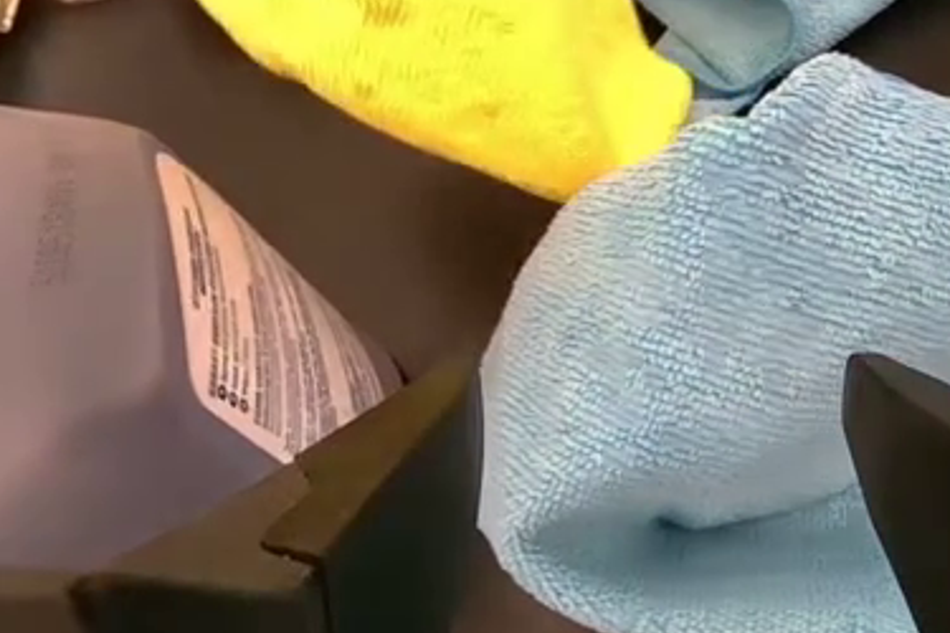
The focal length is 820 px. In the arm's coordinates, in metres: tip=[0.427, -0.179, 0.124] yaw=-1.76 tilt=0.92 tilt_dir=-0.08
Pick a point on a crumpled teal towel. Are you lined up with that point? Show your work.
Crumpled teal towel: pixel (761, 383)
Spot straight below the gripper: (691, 554)
Error right in the image ~ 0.017 m
Error up in the image ~ 0.024 m
Image right, in the arm's axes = (cos(yaw), sin(yaw)) = (cos(-1.76), sin(-1.76)) = (-0.188, -0.982)
Image up, in the arm's axes = (-sin(yaw), cos(yaw)) = (0.982, -0.188)
Move = error right * image right + error up * image up = 0.017 * (-0.188, -0.982) + 0.024 * (0.982, -0.188) = (0.020, -0.021) m
Goal = tip + move = (0.427, -0.179) + (0.020, -0.021) = (0.447, -0.200) m
Distance to move = sqrt(0.020**2 + (-0.021)**2) = 0.029 m
Lined up (within 0.02 m)? 0.029 >= 0.02, so no
